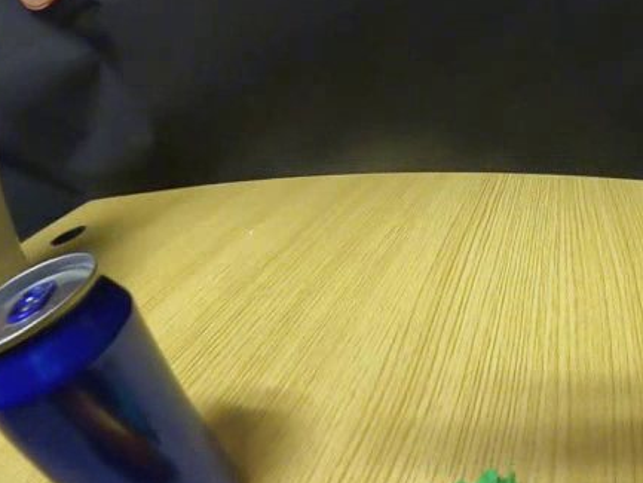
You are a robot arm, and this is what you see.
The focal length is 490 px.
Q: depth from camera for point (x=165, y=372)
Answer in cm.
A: 13.9 centimetres
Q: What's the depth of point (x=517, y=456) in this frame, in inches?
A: 5.8 inches
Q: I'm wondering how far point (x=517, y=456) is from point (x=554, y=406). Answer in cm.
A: 3.3 centimetres
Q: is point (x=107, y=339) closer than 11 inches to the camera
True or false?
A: True
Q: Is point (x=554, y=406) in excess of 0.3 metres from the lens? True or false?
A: False
